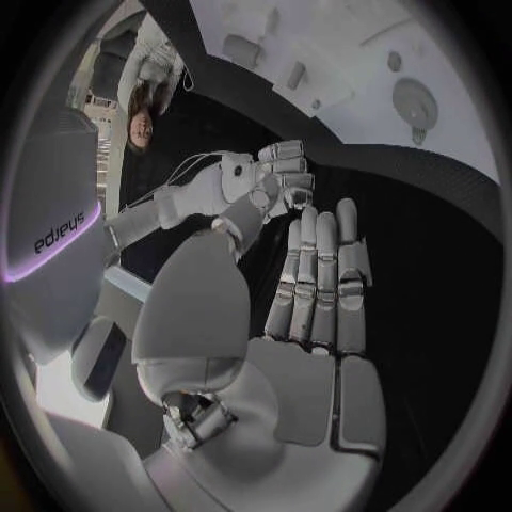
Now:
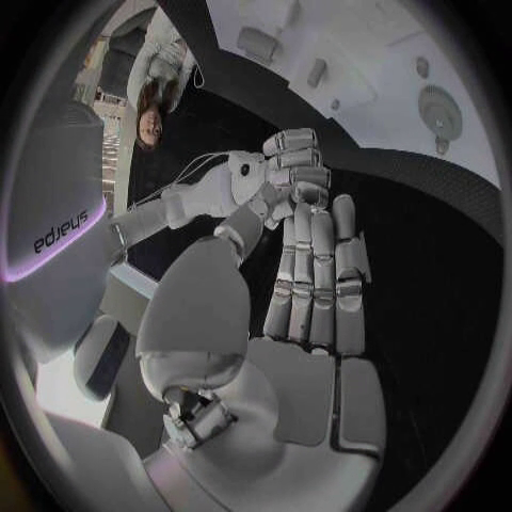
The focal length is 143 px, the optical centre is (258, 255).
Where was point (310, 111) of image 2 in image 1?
[294, 111]
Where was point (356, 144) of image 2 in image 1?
[339, 140]
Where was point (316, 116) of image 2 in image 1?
[299, 116]
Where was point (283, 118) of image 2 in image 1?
[269, 118]
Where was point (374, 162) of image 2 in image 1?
[357, 157]
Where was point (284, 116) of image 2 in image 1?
[270, 116]
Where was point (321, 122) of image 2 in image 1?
[305, 121]
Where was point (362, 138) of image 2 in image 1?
[344, 134]
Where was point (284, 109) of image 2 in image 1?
[270, 109]
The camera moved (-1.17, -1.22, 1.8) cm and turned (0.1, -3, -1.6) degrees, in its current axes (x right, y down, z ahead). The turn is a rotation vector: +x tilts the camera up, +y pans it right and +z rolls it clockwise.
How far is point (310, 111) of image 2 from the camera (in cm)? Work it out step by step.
Match in image 1: (294, 111)
Lens distortion: too large to triangulate
Depth by eye ≈ 28.0 cm
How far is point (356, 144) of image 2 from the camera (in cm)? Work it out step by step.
Match in image 1: (339, 140)
Lens distortion: too large to triangulate
Depth by eye ≈ 27.6 cm
